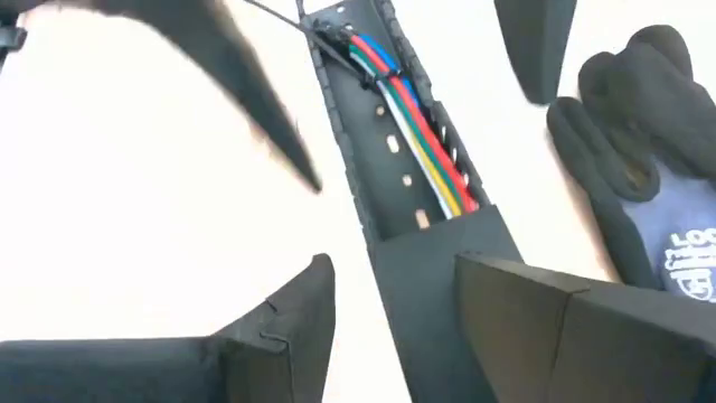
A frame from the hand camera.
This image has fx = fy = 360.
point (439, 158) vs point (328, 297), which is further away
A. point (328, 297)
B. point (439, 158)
B
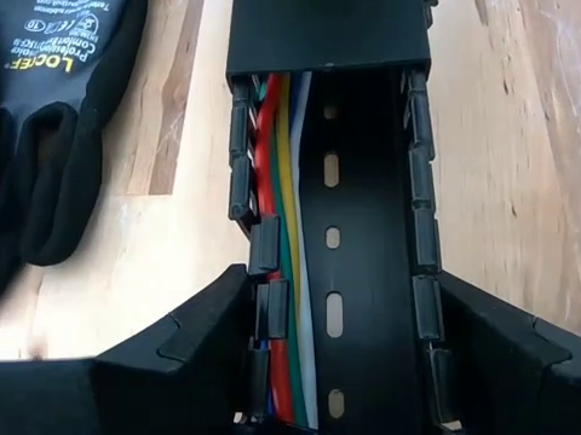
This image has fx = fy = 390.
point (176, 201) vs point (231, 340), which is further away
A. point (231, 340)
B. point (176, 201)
B
